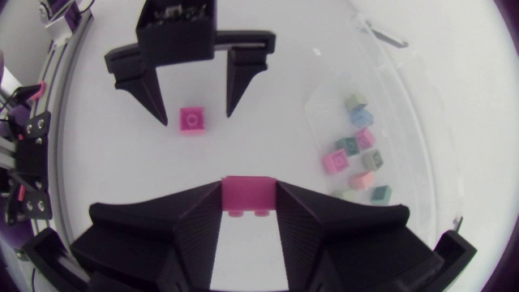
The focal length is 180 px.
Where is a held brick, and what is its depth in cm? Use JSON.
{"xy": [247, 189], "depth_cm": 9.7}
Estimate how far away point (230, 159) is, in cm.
23.8
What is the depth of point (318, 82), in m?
0.32
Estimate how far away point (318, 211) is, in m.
0.05
